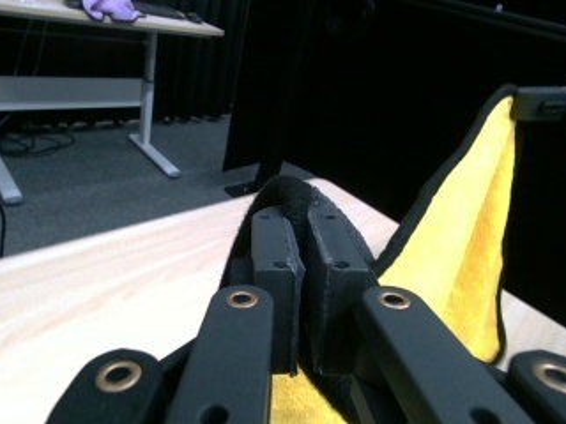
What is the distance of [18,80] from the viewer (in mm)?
1708

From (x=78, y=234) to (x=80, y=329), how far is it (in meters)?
1.297

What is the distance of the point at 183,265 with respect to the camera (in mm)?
468

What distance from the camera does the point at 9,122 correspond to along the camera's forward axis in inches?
79.48

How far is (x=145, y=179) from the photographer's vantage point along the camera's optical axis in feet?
6.492

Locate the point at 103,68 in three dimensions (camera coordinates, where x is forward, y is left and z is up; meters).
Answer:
(2.187, 1.055, 0.847)

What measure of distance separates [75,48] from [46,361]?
7.190 feet

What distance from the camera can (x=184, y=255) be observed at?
19.13 inches

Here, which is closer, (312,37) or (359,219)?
(359,219)

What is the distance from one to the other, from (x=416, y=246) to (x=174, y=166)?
203.0 cm

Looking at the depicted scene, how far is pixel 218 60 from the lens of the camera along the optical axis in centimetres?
289.4

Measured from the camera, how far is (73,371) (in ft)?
1.053

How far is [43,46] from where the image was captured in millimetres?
1902

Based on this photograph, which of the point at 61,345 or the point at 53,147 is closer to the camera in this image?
the point at 61,345

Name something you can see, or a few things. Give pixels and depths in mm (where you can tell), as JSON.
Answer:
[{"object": "table", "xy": [18, 310], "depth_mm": 356}, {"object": "cloth", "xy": [458, 239]}]

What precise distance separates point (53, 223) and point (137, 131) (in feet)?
3.681

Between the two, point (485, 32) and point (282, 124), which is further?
point (282, 124)

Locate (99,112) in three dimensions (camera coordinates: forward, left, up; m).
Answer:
(2.425, 1.192, 0.650)
